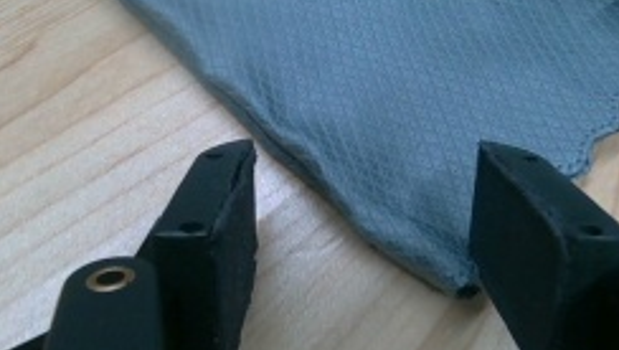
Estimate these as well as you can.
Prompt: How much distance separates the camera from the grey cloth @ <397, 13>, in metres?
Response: 0.137

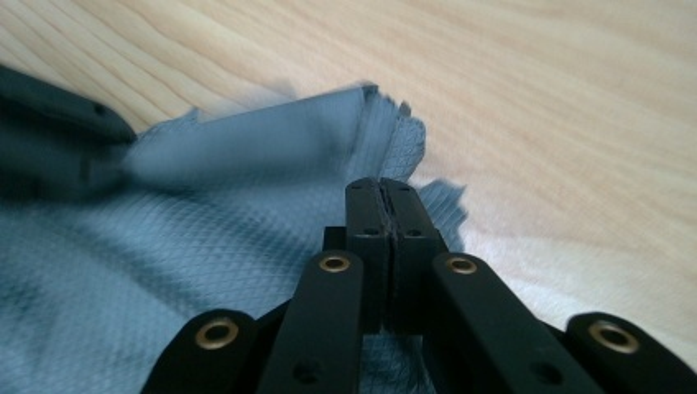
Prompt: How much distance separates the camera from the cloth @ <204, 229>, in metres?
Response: 0.096

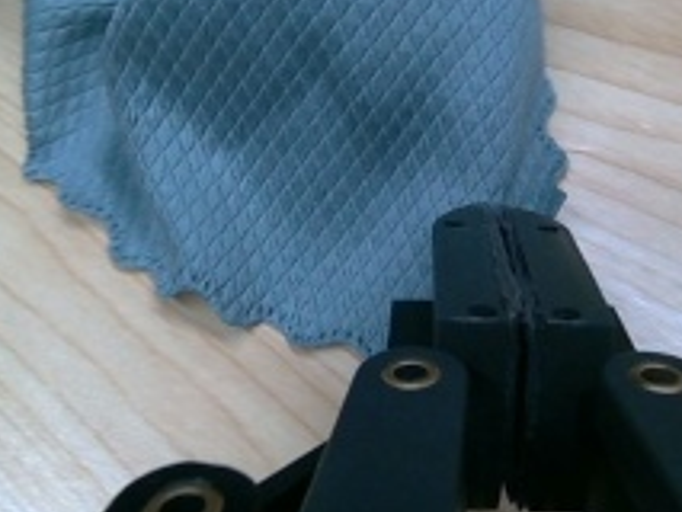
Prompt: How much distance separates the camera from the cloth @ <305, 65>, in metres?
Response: 0.096

